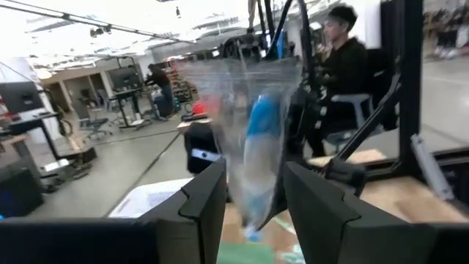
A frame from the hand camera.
[request] How far forward, along the gripper's axis, is the green cloth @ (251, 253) from the tips of the jaws?
[a] 42.9 centimetres
[b] 27.0 centimetres
[c] 68.2 centimetres
[reply] [b]
